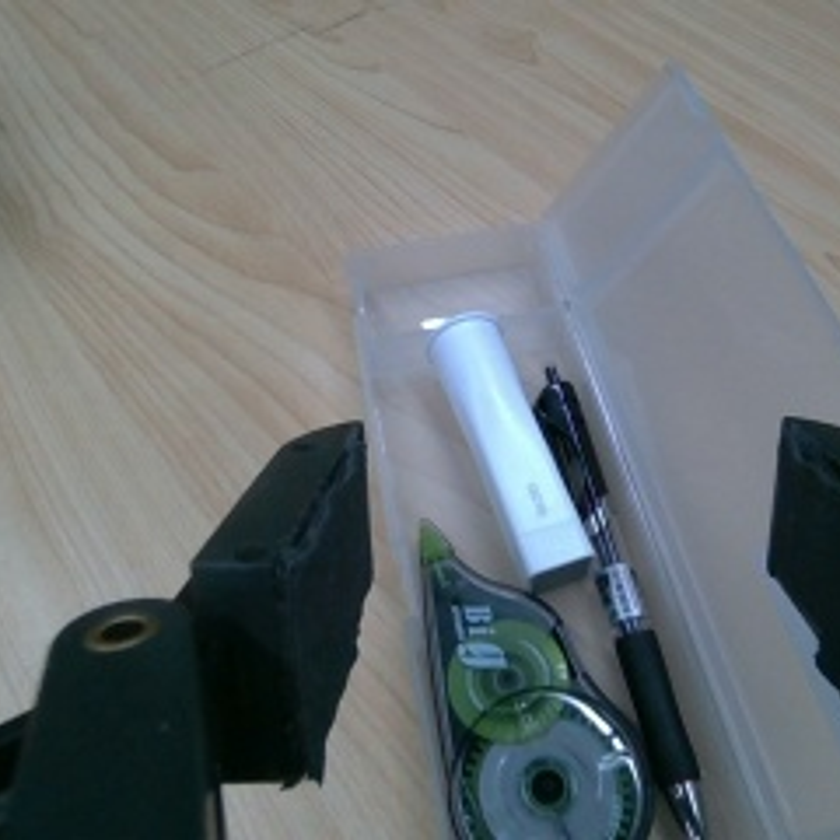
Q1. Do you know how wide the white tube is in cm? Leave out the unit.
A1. 2.1

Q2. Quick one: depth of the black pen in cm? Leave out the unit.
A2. 21.8

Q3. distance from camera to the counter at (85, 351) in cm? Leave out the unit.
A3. 27.0

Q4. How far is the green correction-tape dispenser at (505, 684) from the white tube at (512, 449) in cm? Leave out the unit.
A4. 6.7

